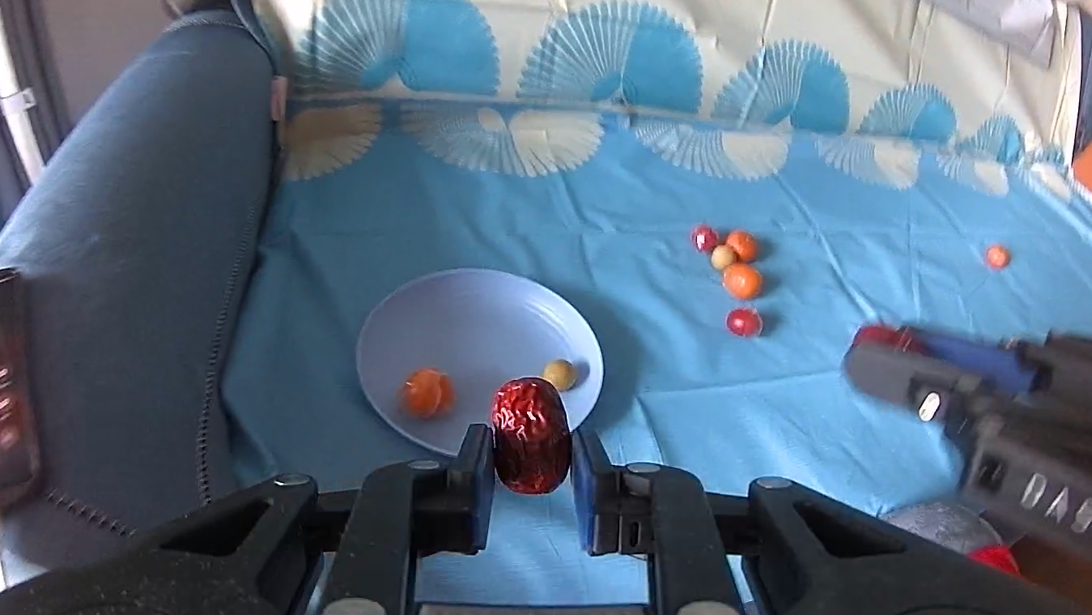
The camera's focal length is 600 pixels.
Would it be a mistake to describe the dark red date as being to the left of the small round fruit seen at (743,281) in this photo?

no

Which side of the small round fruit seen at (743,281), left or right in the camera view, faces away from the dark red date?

right

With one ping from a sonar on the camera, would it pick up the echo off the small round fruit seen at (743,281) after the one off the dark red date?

yes

